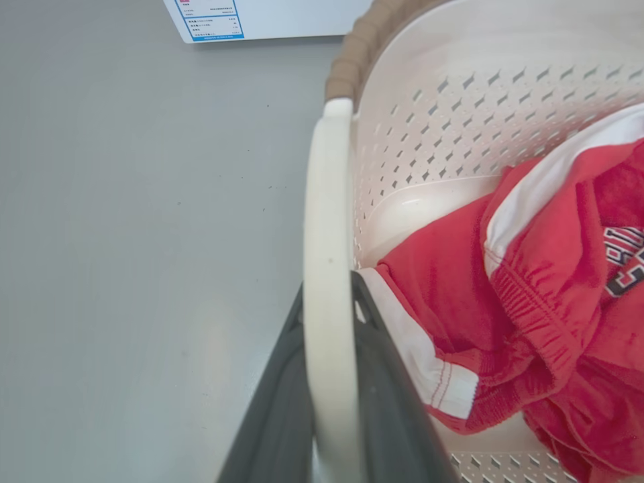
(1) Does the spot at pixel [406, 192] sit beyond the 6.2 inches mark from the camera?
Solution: Yes.
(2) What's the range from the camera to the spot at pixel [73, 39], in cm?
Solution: The camera is 29.3 centimeters from the spot at pixel [73, 39].
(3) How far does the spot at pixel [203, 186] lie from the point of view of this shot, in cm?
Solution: 26.5 centimeters.
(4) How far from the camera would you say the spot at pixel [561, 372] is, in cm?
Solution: About 14.5 centimeters.
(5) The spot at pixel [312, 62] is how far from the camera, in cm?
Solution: I'd say 27.1 centimeters.
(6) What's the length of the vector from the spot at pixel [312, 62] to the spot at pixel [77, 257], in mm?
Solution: That's roughly 244 millimeters.
